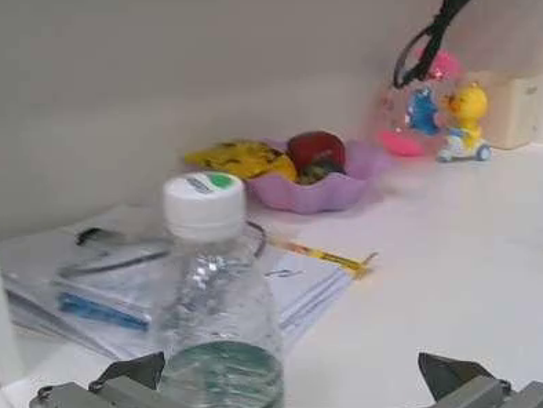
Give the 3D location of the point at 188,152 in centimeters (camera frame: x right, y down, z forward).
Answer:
(-11.2, -6.8, 72.7)

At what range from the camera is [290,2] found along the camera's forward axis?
78.7 cm

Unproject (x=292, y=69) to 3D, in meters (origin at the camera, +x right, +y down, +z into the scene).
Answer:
(0.032, -0.201, 0.825)

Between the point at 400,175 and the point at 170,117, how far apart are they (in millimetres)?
342

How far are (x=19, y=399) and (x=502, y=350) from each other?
0.34 m

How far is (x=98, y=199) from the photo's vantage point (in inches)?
25.64

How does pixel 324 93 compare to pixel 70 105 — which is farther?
pixel 324 93

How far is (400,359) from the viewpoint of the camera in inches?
15.18

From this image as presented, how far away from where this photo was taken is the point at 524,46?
3.222 ft

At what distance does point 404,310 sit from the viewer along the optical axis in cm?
44.7

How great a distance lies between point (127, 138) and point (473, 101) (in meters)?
0.54

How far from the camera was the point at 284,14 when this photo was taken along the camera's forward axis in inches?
30.96

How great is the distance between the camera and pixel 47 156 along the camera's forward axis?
1.965ft

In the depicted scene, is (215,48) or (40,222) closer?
(40,222)

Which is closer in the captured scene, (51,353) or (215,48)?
(51,353)

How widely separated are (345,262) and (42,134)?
0.35 m

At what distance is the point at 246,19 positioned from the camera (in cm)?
74.2
